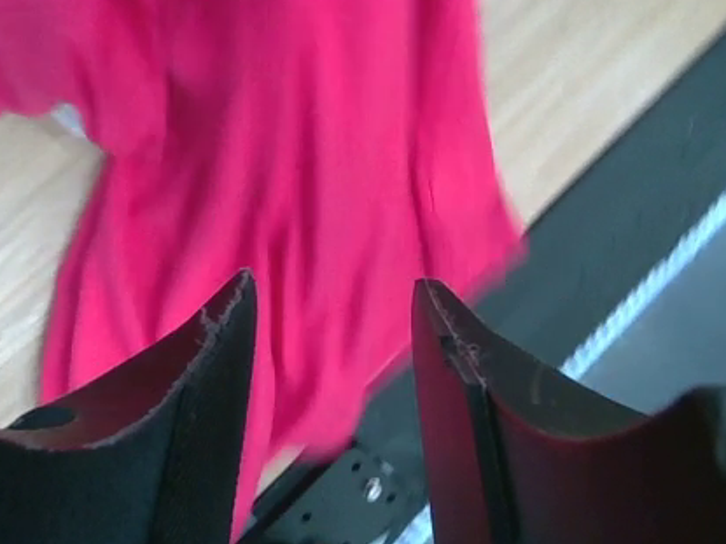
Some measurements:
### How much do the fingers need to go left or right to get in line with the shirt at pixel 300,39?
1.9 centimetres left

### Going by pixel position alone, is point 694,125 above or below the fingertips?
above

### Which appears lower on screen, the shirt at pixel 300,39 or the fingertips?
the fingertips

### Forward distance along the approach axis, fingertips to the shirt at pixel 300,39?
about 16.6 centimetres

